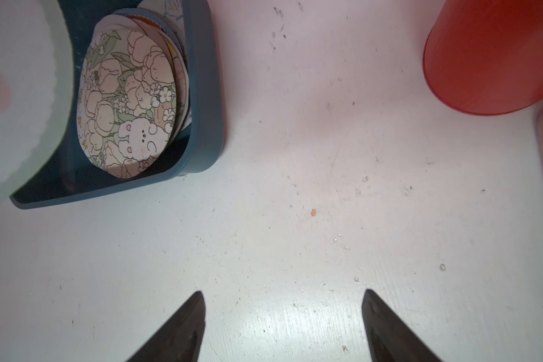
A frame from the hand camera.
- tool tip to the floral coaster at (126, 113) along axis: 22.2 cm
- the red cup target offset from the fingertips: Right by 12.3 cm, up by 9.8 cm and forward by 7.3 cm
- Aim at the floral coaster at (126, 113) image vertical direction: Up
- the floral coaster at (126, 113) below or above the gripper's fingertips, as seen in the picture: Above
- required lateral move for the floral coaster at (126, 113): Left
